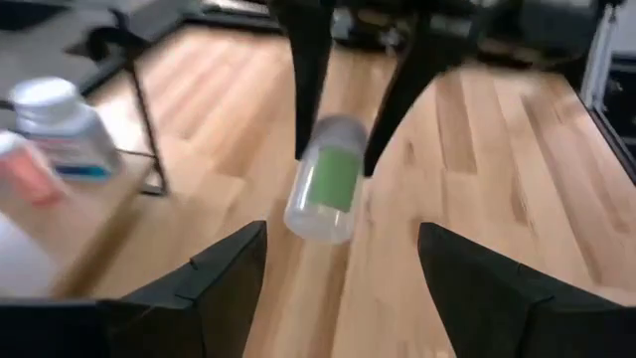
the fingertips are the origin. camera axes are x right, y down, z forward. where is the bottle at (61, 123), in millimeters? Answer: (-218, -65, 146)
Please determine the vector pointing from the gripper's fingertips to the green label, with components in millimeters along the camera axes (x right, y down, z forward). Answer: (-3, -21, 46)
